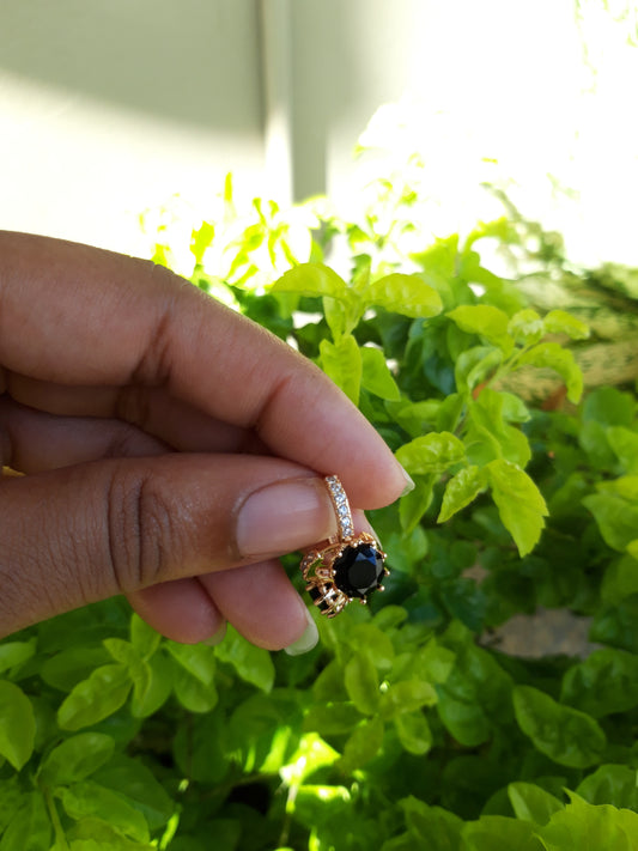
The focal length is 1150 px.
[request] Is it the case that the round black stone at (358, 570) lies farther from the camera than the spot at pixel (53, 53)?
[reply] no
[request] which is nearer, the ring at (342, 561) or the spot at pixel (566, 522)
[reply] the ring at (342, 561)
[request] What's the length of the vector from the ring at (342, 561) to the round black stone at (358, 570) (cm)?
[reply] 0.3 cm
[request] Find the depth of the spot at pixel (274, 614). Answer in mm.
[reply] 202 mm
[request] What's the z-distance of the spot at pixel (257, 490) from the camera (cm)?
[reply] 18.5 cm
